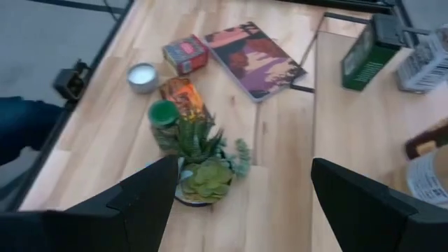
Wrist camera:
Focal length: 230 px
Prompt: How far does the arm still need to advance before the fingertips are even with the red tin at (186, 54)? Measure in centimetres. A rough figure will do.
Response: about 41 cm

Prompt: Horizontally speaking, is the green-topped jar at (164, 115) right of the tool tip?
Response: no

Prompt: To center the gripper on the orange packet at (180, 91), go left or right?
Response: left

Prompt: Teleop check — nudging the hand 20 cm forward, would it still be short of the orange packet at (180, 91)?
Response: yes

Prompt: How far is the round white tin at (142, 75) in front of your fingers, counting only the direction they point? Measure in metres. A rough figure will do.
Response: about 0.37 m

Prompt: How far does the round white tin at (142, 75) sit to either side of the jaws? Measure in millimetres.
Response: left by 181 mm

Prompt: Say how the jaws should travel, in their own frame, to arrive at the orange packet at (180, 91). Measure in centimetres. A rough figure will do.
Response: left by 10 cm, down by 4 cm and forward by 36 cm

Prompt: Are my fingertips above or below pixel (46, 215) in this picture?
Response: above

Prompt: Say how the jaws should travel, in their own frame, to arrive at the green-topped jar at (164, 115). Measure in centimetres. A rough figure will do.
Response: left by 10 cm, down by 4 cm and forward by 22 cm

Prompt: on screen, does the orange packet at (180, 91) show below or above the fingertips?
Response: above

